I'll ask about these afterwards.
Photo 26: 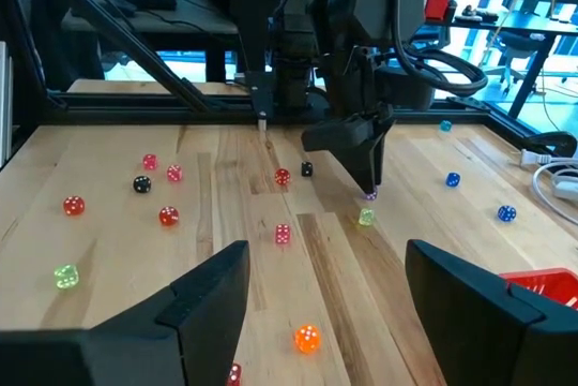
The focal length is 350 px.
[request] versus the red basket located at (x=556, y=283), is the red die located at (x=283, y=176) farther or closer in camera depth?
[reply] Farther.
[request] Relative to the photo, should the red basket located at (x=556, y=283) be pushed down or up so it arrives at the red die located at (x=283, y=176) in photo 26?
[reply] Up.
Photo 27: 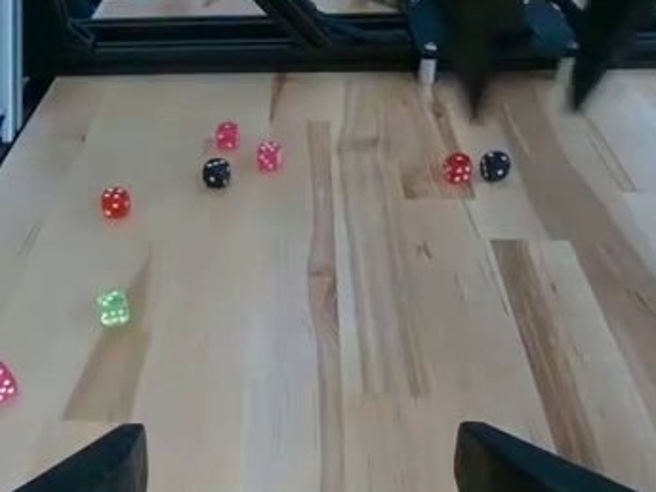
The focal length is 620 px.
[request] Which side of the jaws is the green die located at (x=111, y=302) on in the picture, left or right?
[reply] Left.
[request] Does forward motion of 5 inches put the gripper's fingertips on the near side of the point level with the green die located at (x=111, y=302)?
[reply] Yes.
